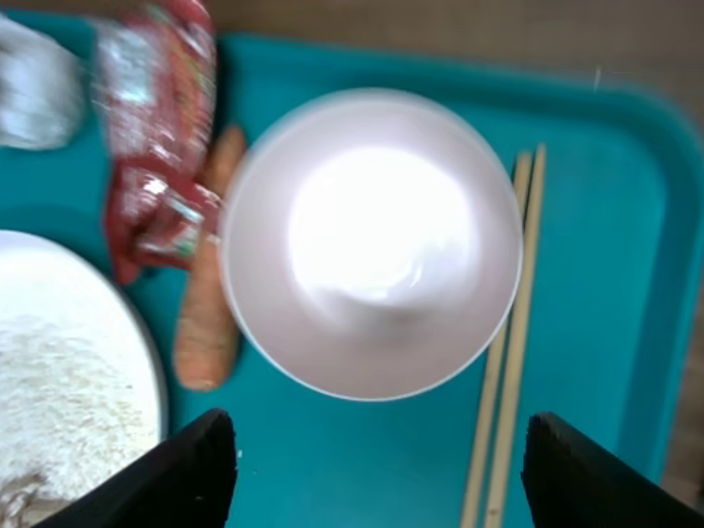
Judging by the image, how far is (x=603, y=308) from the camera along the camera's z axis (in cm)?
21.2

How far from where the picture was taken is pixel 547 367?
0.715 feet

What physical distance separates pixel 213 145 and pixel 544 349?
19.4cm

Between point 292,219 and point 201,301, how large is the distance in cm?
6.1

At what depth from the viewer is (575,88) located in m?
0.205

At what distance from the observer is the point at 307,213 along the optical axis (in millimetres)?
206

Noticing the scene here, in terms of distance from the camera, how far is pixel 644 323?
206mm

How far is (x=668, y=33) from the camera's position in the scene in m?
0.209

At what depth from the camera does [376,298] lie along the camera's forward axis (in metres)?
0.217

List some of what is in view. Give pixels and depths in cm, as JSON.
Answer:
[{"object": "pink bowl", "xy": [371, 242], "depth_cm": 21.2}, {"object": "chopsticks", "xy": [517, 354], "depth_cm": 22.0}]

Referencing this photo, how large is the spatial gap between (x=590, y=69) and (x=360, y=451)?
0.704ft

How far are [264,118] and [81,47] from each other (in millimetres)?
108

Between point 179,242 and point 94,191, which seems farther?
point 94,191

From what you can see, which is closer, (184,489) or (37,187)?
(184,489)

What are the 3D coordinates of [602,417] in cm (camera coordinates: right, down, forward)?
(11.5, 7.1, 21.2)

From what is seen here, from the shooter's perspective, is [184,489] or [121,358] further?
[121,358]

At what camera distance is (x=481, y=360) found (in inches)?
8.80

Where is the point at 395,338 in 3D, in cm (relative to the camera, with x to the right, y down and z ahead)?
(2.0, 3.3, 21.3)
